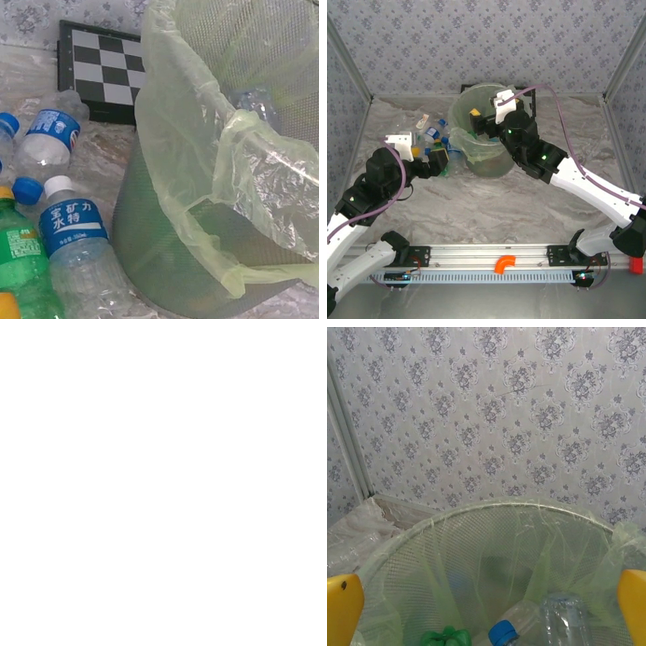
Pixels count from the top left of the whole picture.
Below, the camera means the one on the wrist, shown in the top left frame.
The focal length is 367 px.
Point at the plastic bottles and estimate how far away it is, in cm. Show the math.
Location: (74, 230)
Edge pixels: (50, 260), (107, 238)
Size in pixels = sqrt((107 - 50)^2 + (260 - 238)^2) = 61 px
True size ≈ 5.8 cm
Depth = focal length * true size / size in pixels = 367 * 5.8 / 61 = 34.9 cm
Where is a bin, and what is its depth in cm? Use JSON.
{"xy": [172, 258], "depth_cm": 31.4}
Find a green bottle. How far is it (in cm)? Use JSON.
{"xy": [8, 263], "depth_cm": 31.7}
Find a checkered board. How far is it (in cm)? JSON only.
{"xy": [102, 67], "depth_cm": 55.2}
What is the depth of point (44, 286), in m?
0.325
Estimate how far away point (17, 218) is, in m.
0.350
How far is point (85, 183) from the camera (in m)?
0.466
